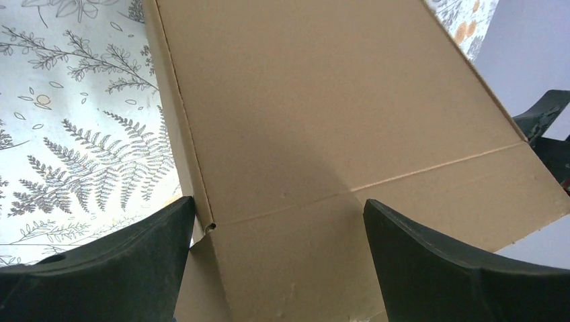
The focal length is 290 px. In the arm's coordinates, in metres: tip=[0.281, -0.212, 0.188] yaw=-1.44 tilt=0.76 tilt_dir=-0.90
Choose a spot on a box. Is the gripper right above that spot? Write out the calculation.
Box: at (333, 110)
Spot straight below the gripper: (282, 200)
Offset right in the picture ≈ 0.053 m
Offset up in the picture ≈ 0.033 m
Picture right, in the arm's axes = (cos(yaw), sin(yaw)) = (cos(-1.44), sin(-1.44)) = (0.130, -0.991)
Picture up, in the arm's axes = (-sin(yaw), cos(yaw)) = (0.991, 0.130)
Move = offset right × picture right + offset up × picture up = 0.053 × (0.130, -0.991) + 0.033 × (0.991, 0.130) = (0.040, -0.048) m
New position = tip + move = (0.281, -0.212) + (0.040, -0.048) = (0.321, -0.260) m
Length of the move = √(0.040² + (-0.048)²) = 0.062 m
Lined up (within 0.02 m)? 0.062 ≥ 0.02, so no
